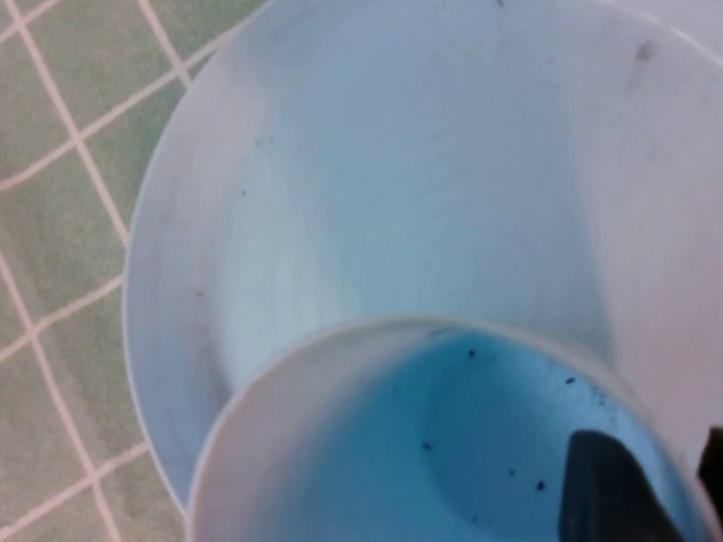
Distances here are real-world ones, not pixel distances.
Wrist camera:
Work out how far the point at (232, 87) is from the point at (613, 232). Between the point at (232, 87) and the point at (613, 232), the distance is 0.116 metres.
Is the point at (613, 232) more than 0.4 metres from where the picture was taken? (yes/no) no
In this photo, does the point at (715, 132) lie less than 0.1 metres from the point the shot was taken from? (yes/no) no
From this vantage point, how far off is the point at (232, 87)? From the lens, the point at (232, 87) is about 0.220 metres away.
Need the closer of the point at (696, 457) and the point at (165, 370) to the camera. In this photo, of the point at (696, 457) and the point at (165, 370), the one closer to the camera is the point at (696, 457).
